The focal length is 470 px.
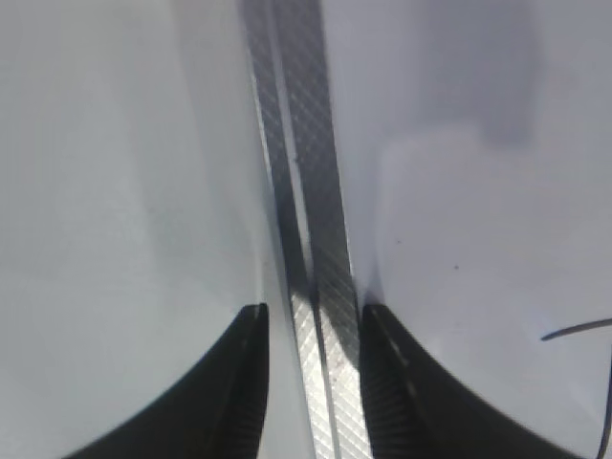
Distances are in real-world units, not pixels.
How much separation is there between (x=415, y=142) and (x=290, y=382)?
81mm

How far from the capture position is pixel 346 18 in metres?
0.11

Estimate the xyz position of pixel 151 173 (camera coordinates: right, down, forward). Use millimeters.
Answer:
(-40, -11, 123)

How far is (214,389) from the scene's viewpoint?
7.9cm

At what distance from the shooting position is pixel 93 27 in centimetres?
11.2

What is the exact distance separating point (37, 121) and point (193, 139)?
0.127ft

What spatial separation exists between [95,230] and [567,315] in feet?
0.45

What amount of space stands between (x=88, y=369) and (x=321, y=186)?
3.51 inches

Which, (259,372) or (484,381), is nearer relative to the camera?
(259,372)

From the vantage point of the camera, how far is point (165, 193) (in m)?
0.12

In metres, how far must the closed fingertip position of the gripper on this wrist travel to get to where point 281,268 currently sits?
0.02

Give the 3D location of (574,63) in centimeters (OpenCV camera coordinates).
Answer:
(6.6, -3.7, 11.7)

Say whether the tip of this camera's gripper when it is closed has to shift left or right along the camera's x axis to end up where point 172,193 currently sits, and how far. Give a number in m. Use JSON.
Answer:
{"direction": "left", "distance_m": 0.038}

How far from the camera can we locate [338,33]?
11.3 centimetres

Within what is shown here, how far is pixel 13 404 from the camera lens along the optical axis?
14.5 cm

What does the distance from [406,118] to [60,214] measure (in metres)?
0.10

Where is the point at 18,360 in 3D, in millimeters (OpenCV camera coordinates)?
(-85, 43, 140)

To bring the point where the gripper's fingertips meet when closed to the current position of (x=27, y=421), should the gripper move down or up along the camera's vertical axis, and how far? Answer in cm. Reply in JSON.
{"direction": "down", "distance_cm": 3.3}

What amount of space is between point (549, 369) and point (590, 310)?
22mm

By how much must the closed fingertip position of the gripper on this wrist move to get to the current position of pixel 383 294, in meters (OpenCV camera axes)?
(0.020, -0.009, 0.015)

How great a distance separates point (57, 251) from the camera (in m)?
0.13

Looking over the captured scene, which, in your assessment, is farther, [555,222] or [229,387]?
[555,222]

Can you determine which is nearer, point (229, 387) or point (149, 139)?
point (229, 387)

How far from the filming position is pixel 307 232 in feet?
0.42

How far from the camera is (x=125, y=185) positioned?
0.12 m
